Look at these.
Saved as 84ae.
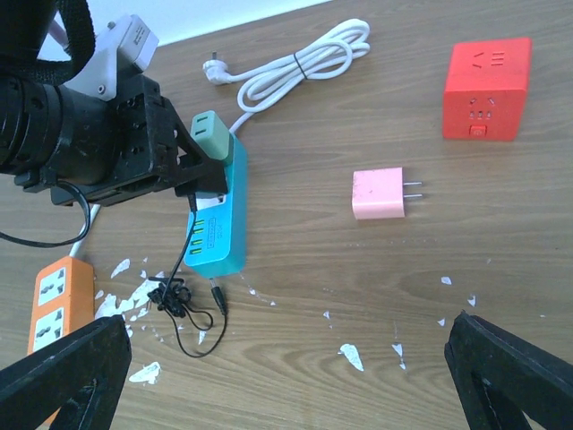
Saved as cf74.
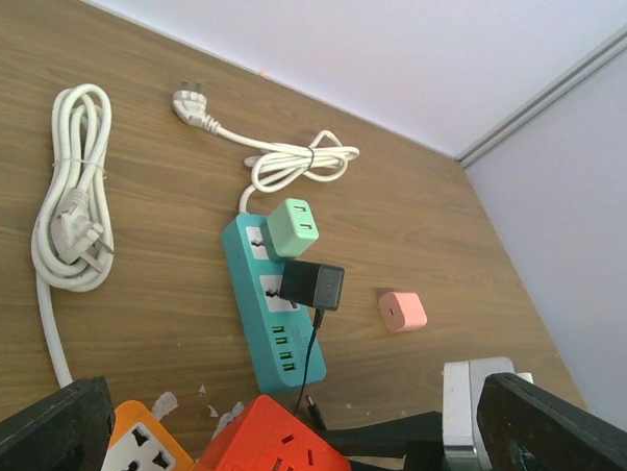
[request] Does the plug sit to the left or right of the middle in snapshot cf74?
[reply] left
